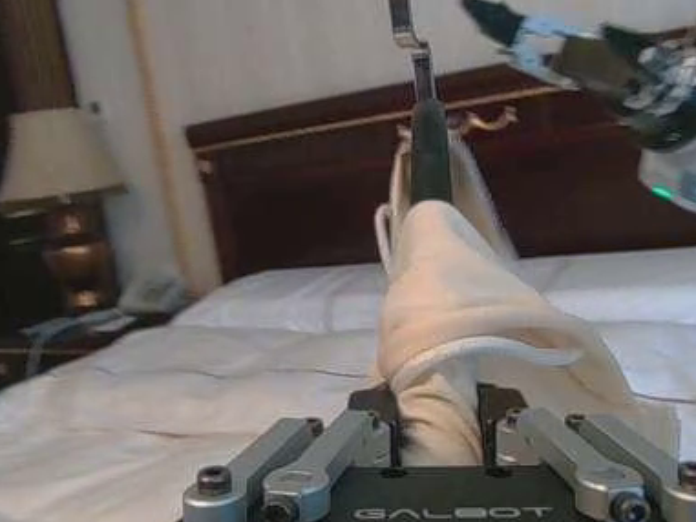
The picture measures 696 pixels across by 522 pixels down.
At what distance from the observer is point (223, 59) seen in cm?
239.7

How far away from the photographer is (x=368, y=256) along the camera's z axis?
7.301ft

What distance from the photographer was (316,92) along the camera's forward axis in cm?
223.8

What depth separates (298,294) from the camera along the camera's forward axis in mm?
1985

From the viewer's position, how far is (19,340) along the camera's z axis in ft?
7.967

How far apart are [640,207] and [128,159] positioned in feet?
6.026

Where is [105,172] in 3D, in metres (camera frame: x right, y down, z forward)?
(-0.842, -0.310, 2.551)

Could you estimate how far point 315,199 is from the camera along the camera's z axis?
89.61 inches

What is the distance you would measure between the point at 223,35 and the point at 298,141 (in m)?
0.465

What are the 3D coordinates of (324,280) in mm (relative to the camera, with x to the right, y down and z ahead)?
(-65, 54, 2083)

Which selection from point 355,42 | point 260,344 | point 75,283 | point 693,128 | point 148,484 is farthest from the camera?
point 75,283

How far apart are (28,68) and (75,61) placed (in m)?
0.255

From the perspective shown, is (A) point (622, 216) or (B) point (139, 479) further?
(A) point (622, 216)

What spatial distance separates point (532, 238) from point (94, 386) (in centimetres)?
115.1

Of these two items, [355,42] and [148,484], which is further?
[355,42]

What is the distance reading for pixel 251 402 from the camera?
1239 mm

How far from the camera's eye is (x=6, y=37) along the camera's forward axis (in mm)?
2898

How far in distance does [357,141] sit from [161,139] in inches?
33.00

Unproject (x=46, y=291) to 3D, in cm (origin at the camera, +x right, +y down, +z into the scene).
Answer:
(-149.7, 14.7, 368.5)

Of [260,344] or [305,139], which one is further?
[305,139]

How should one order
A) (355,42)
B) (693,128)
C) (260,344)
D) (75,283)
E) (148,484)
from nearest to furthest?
1. (693,128)
2. (148,484)
3. (260,344)
4. (355,42)
5. (75,283)

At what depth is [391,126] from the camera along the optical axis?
208.0 cm

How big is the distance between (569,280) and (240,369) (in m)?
0.737
